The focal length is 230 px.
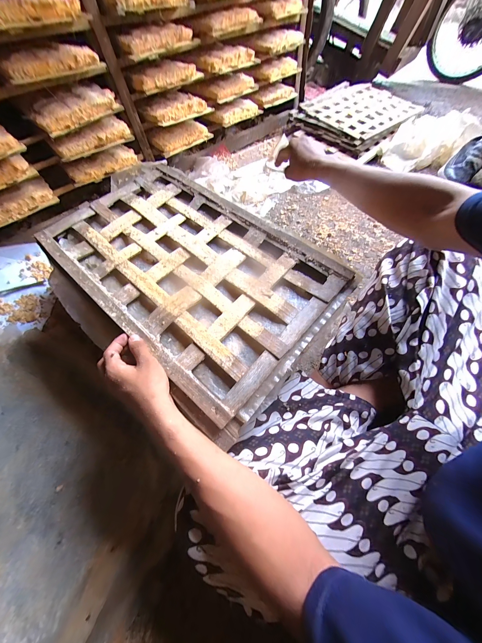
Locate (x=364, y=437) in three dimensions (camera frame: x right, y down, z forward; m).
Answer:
(0.189, 0.177, 0.351)

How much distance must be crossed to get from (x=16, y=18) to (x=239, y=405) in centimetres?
90.7

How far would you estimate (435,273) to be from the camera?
0.383 meters

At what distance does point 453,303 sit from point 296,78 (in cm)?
147.4

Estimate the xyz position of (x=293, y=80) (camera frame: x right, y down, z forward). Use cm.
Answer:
(27.2, -124.2, 117.7)

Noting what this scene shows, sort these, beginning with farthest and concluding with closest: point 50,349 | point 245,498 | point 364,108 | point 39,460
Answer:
point 364,108 > point 50,349 > point 39,460 > point 245,498

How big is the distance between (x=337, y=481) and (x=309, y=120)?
4.682 ft

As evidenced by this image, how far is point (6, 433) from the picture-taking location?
47.2 centimetres

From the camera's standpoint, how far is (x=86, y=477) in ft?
1.436

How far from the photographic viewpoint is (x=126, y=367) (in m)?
0.306

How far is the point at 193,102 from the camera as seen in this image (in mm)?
831

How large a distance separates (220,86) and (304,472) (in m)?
1.300

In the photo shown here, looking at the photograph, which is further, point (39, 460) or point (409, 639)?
point (39, 460)

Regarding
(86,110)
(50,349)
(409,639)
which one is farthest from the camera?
(86,110)

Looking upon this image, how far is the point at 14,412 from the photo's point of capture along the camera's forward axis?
497mm

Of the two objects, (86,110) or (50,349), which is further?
(86,110)

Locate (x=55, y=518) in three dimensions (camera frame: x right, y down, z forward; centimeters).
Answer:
(-32.8, 35.0, 40.5)

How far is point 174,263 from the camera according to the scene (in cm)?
42.5

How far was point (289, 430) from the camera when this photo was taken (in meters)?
0.347

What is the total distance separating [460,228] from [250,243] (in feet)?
0.965

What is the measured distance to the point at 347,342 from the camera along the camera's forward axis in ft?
1.437

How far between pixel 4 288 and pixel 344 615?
0.964 m

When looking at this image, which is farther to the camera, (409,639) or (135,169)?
(135,169)
